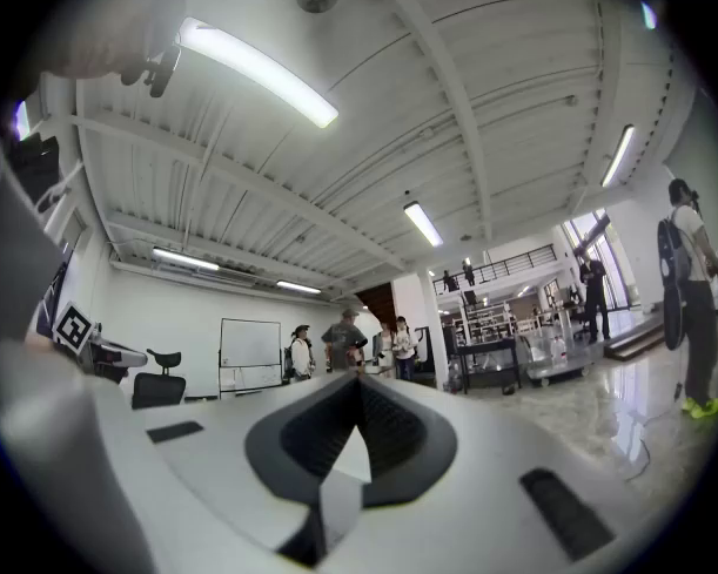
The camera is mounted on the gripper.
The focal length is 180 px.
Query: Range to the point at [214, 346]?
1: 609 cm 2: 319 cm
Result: 2
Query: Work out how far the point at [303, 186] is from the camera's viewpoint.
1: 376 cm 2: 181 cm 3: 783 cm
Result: 2
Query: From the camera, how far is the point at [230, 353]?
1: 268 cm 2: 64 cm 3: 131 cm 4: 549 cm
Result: 1
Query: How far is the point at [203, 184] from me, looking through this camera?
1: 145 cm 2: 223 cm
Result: 1
